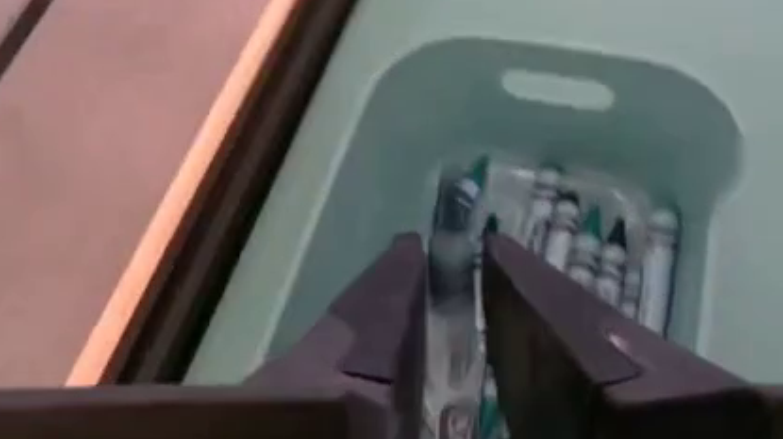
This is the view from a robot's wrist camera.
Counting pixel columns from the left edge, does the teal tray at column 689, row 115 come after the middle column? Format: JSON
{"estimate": "yes"}
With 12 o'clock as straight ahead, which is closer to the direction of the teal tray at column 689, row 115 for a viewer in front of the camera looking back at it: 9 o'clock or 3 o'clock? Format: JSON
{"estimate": "9 o'clock"}
